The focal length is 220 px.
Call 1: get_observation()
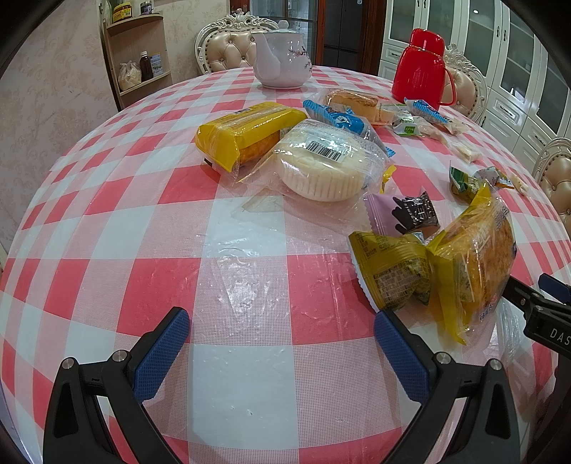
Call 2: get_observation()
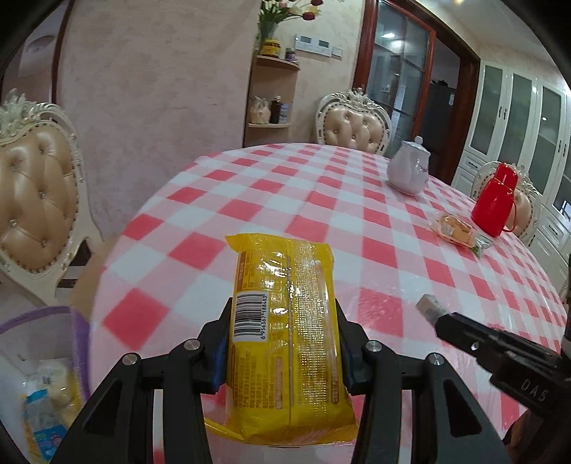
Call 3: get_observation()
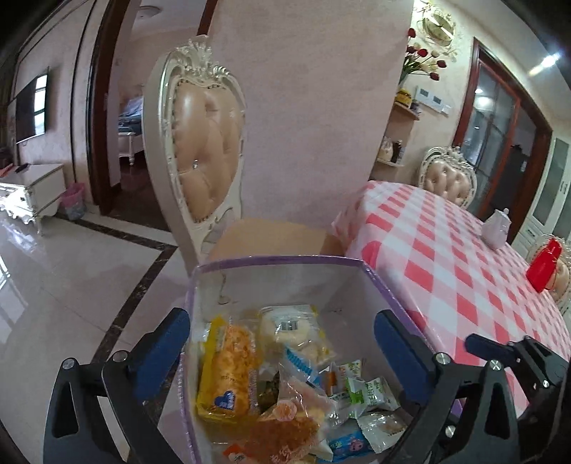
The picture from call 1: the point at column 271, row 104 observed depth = 0.203 m
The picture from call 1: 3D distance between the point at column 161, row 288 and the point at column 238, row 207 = 0.081 m
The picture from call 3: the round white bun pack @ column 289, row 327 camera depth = 0.272 m
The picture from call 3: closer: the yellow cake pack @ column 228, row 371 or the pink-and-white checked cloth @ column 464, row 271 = the yellow cake pack
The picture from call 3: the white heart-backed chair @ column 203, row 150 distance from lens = 0.428 m
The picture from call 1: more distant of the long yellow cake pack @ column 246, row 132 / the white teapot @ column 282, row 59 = the white teapot
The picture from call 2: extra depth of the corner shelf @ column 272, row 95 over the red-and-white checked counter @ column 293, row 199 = 0.631 m
